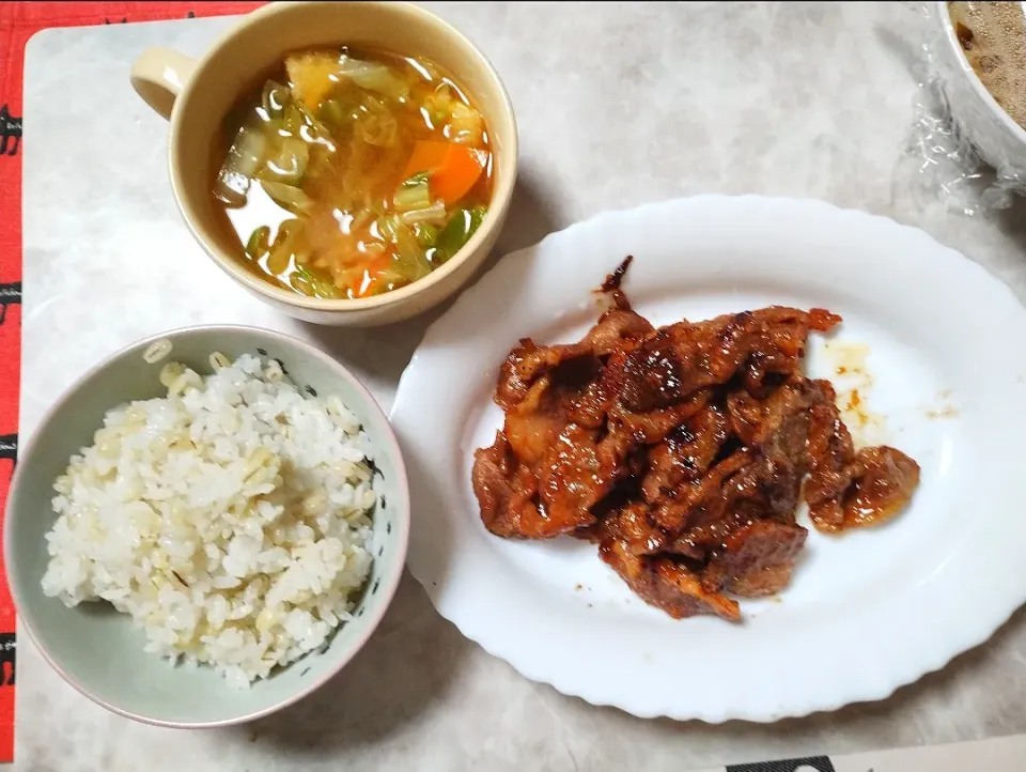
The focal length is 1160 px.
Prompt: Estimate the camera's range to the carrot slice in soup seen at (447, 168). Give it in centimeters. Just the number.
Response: 36.5

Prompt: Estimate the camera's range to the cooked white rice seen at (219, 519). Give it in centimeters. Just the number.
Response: 33.2

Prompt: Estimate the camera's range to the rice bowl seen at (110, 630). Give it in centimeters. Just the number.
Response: 34.3

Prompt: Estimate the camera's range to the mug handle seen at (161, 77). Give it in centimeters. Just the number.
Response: 34.6

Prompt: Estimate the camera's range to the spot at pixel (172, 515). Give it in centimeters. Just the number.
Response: 32.9

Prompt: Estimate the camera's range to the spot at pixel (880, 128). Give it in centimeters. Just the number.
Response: 42.9

